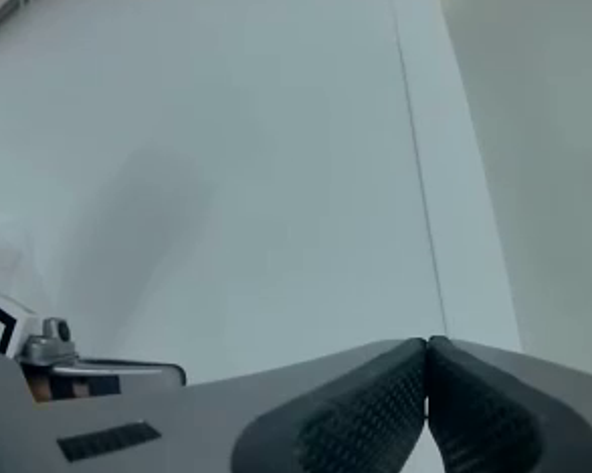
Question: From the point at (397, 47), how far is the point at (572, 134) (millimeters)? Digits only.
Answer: 463

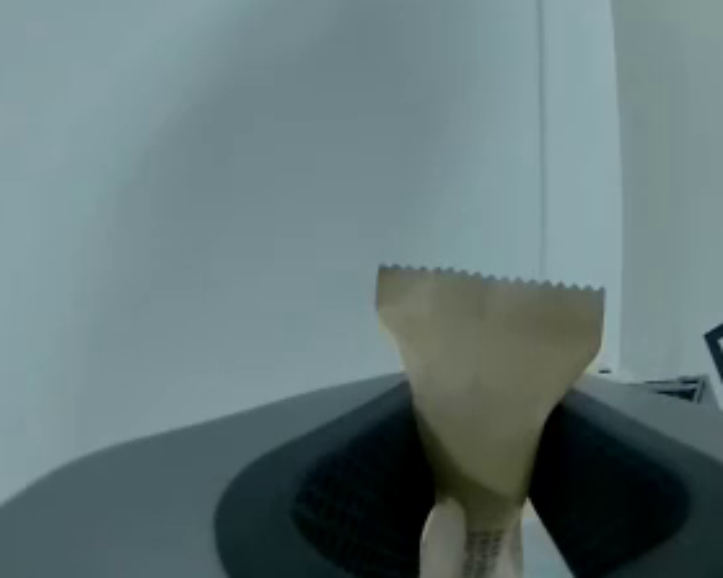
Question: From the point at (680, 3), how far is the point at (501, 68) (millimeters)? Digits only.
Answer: 640

